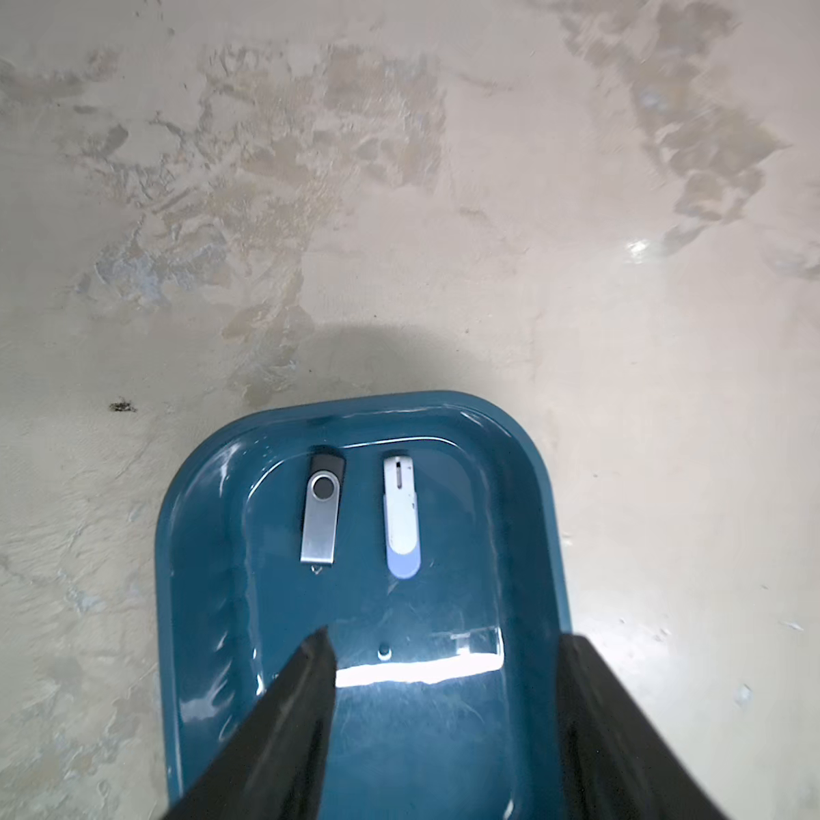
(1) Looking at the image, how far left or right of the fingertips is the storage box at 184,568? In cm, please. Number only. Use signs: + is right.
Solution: -10.9
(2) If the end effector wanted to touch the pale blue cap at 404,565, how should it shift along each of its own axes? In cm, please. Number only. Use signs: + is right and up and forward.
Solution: [-2.5, -9.4, 11.6]
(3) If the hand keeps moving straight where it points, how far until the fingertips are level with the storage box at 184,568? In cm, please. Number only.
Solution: 7.5
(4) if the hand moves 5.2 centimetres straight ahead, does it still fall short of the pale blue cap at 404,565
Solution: Yes
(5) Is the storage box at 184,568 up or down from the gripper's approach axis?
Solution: down
